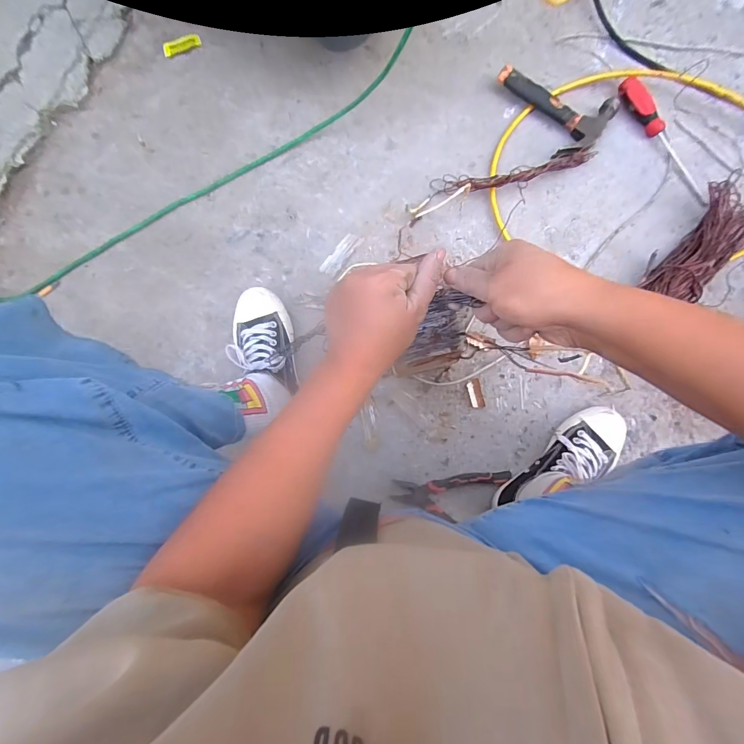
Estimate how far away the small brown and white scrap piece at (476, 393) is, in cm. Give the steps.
Opposite edges: (472, 379), (480, 408)
True span ≈ 5.2 cm
Span in pixels = √((480 − 472)² + (408 − 379)²) = 30 px
Focal length ≈ 380 px
Depth = focal length × true span ÷ span in pixels = 380 × 5.2 ÷ 30 = 65.9 cm
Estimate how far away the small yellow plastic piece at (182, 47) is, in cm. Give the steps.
Opposite edges: (163, 52), (200, 39)
True span ≈ 7.1 cm
Span in pixels = √((200 − 163)² + (52 − 39)²) = 39 px
Depth = focal length × true span ÷ span in pixels = 380 × 7.1 ÷ 39 = 69.2 cm
